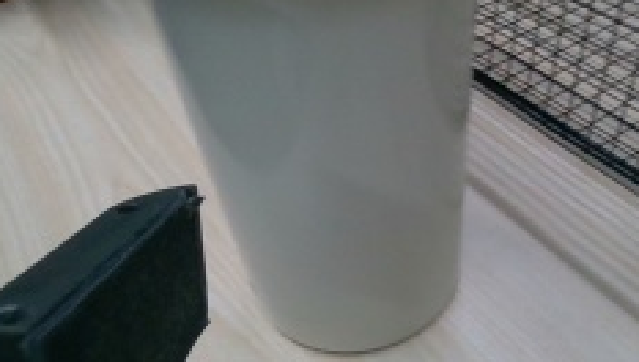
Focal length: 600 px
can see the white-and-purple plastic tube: no
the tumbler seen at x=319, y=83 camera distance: 12.7 cm
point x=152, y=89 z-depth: 33.6 cm
